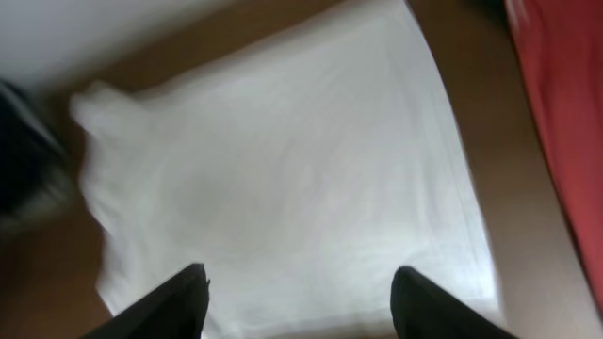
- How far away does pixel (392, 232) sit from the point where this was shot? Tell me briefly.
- Pixel (392, 232) appears at a camera distance of 0.452 m.
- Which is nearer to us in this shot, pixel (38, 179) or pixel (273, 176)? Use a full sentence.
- Between pixel (38, 179) and pixel (273, 176), the one that comes first in depth is pixel (273, 176).
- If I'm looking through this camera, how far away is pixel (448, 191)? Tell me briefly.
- The photo places pixel (448, 191) at a depth of 0.434 m.
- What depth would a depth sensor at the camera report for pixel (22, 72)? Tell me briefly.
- Pixel (22, 72) lies at roughly 0.605 m from the camera.
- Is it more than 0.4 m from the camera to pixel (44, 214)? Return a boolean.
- true
